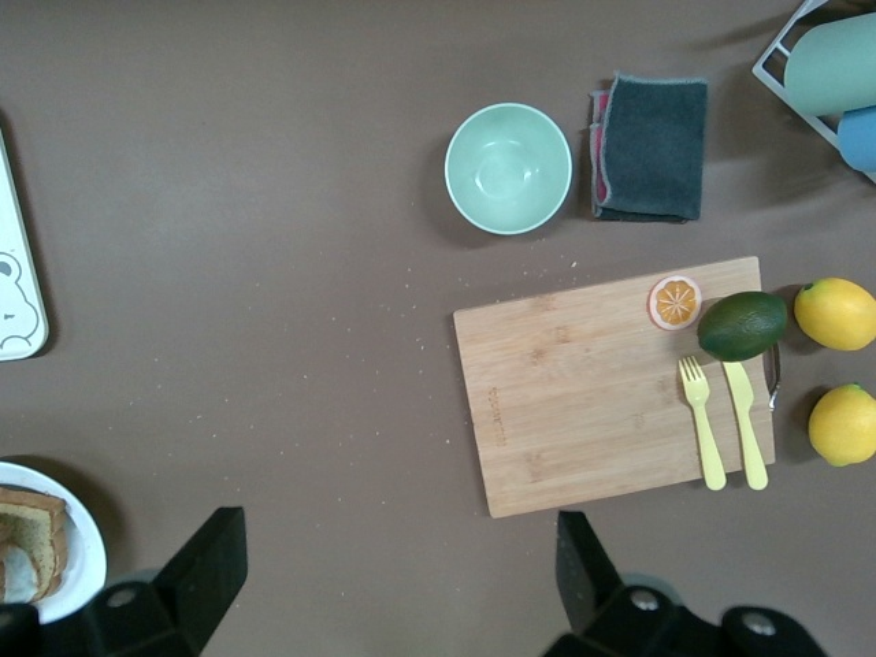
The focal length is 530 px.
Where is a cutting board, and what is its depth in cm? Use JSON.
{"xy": [616, 386], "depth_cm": 57.0}
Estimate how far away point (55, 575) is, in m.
0.589
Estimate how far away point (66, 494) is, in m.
0.561
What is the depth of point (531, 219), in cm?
51.2
